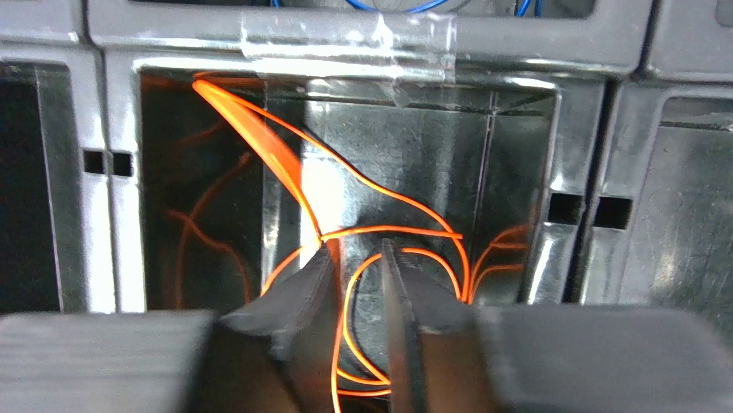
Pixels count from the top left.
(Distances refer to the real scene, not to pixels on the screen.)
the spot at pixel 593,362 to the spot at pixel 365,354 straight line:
16.4 cm
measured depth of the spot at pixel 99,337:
3.3 cm
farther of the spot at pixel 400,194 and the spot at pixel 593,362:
the spot at pixel 400,194
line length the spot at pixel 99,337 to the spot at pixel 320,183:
13.5 cm
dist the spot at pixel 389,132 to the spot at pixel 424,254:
5.6 cm
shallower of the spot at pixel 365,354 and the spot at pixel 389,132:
the spot at pixel 389,132
